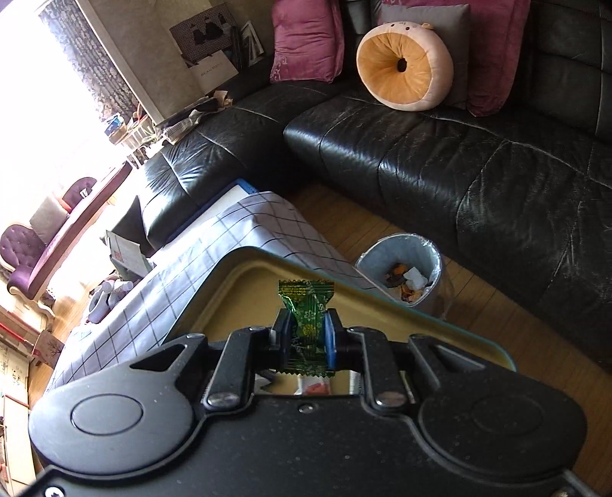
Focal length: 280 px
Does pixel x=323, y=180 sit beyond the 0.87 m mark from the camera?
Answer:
Yep.
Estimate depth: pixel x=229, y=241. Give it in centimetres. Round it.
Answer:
36 cm.
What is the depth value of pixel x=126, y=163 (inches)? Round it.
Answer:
78 in.
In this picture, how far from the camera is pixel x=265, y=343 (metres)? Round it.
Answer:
0.09 m.
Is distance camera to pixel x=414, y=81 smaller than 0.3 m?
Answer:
Nope.
